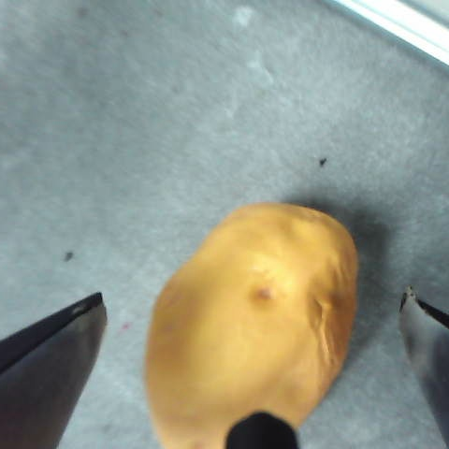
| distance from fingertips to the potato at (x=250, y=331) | 0.7 in |
